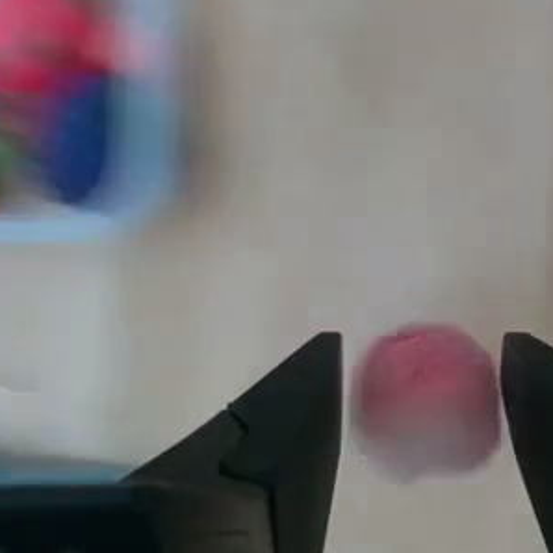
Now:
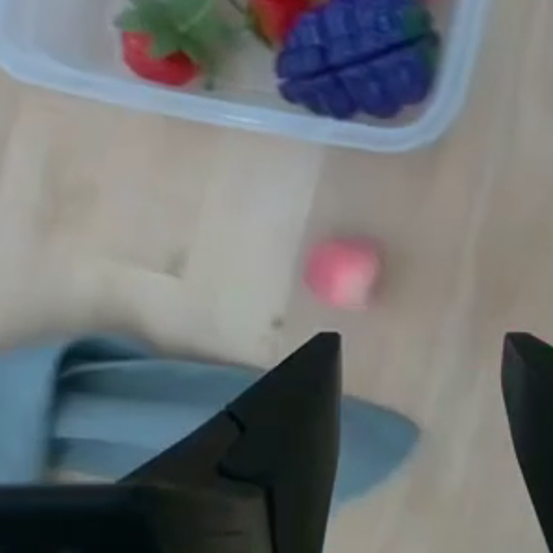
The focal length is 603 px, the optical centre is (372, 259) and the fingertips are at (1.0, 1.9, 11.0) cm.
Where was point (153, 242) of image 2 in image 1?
out of view
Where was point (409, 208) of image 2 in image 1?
[193, 268]
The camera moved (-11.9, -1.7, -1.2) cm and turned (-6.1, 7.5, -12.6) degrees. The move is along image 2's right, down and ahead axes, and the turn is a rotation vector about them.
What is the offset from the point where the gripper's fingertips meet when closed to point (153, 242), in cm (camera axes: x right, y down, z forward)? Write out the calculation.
Same point in image 1: out of view, so can't triangulate
Depth ≈ 26.3 cm
Right of the camera = (x - centre x) · depth / focal length = (153 - 372) · 26.3 / 603 = -9.6 cm
Down from the camera = (y - centre y) · depth / focal length = (242 - 259) · 26.3 / 603 = -0.7 cm
From the fingertips = (right, down, depth) - fingertips = (-9.6, -0.7, 26.3) - (1.0, 1.9, 11.0) = (-10.6, -2.6, 15.3) cm
If I closed now, would that point be between the fingertips? no
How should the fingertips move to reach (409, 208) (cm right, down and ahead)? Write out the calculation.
Same point in image 1: (193, 268)
Lens distortion: small
Corrected for the turn = (193, 268) rotated by (6.1, -7.5, 12.6) degrees = (112, 152)
Disparity in x = 112 - 409 = -297 px
Pixels from centre = 112 - 372 = -260 px
Depth = (focal length · move right - pixels from centre · move ahead) / disparity = (603 · (-11.9) - (-260) · (-1.2)) / (-297) = (-7175.7 - 312) / (-297) = -7487.7 / (-297) = 25.2 cm
Right of the camera = (x - centre x) · depth / focal length = (409 - 372) · 25.2 / 603 = 1.5 cm
Down from the camera = (y - centre y) · depth / focal length = (208 - 259) · 25.2 / 603 = -2.1 cm
From the fingertips = (right, down, depth) - fingertips = (1.5, -2.1, 25.2) - (1.0, 1.9, 11.0) = (0.5, -4.0, 14.2) cm
If I closed now, would that point be between the fingertips? no
